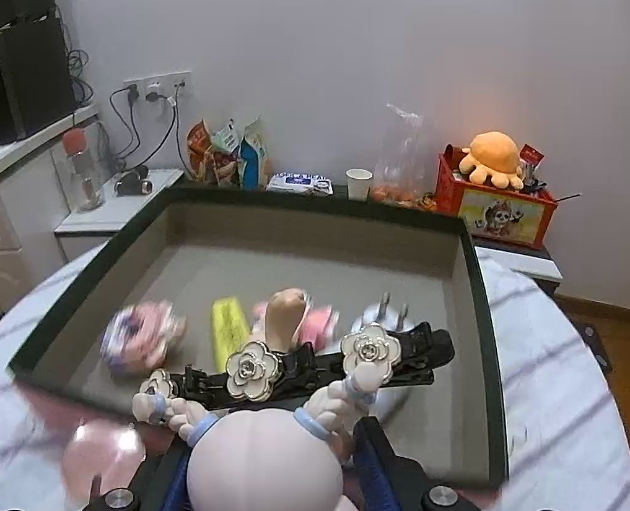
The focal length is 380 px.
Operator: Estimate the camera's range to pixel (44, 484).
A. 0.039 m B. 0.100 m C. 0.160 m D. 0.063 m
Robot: C. 0.160 m
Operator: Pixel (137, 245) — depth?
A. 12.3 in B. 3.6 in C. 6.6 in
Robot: A. 12.3 in
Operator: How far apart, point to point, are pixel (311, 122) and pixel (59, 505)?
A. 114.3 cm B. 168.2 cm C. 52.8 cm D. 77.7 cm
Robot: A. 114.3 cm
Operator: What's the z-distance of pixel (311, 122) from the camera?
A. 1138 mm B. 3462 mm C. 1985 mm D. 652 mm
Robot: A. 1138 mm
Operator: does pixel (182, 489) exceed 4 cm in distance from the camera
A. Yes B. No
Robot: A. Yes
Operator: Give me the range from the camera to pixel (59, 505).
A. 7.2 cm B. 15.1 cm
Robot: B. 15.1 cm
